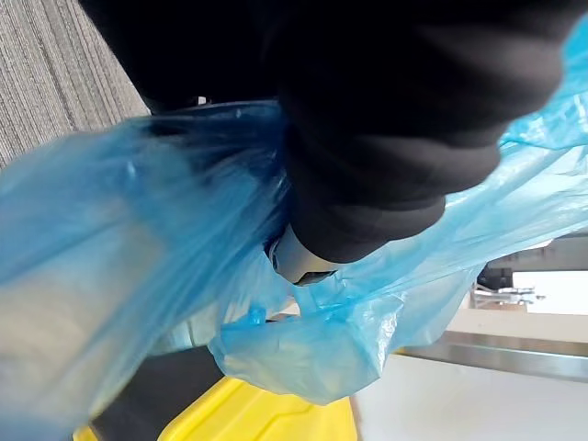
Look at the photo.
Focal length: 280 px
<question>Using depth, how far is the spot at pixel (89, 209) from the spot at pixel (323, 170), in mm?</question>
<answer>Roughly 87 millimeters.</answer>
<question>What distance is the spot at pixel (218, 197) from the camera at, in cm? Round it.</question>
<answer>Roughly 10 centimeters.</answer>
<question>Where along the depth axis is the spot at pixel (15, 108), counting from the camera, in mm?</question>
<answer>Roughly 429 millimeters.</answer>
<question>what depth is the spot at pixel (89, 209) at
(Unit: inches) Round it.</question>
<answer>Roughly 4 inches.</answer>
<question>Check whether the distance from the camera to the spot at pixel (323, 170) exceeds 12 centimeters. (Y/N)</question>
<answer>N.</answer>
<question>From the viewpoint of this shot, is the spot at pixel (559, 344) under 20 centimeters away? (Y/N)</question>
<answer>N.</answer>
